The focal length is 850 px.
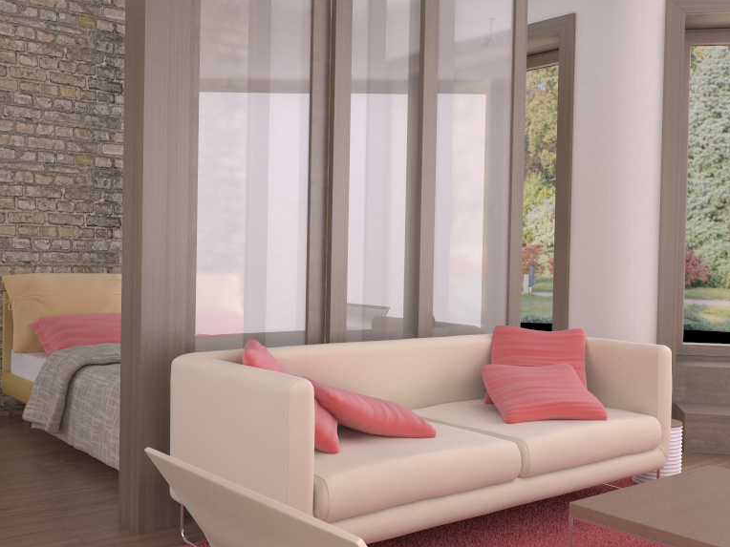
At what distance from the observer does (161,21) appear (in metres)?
3.45

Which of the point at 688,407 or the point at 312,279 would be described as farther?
the point at 688,407

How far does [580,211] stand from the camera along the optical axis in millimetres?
5879

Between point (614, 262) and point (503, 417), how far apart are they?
2.32m

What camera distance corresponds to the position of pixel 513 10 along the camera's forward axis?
4.82 metres

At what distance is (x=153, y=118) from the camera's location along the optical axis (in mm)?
3441

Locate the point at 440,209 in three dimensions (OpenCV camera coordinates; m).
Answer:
(0.40, -0.34, 4.50)

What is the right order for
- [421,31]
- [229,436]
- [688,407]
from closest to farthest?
[229,436], [421,31], [688,407]

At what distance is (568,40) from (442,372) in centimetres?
294

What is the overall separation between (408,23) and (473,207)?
3.42ft

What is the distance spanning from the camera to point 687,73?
5810 mm

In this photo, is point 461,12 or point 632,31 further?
point 632,31

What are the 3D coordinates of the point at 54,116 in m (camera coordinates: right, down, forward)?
(-2.20, -1.11, 6.01)

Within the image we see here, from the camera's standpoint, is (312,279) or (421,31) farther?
(421,31)

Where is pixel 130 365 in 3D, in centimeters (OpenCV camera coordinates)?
(-97, 38, 351)

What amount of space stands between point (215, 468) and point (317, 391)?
491 millimetres

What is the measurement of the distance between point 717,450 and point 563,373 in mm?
1680

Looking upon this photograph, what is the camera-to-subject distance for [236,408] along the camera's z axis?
2946 mm

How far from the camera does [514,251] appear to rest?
4861 millimetres

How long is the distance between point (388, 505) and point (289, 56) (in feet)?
7.05

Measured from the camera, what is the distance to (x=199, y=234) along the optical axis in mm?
3717

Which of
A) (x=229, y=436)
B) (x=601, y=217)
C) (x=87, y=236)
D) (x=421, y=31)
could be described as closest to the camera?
(x=229, y=436)

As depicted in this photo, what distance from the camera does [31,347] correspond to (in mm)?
5604
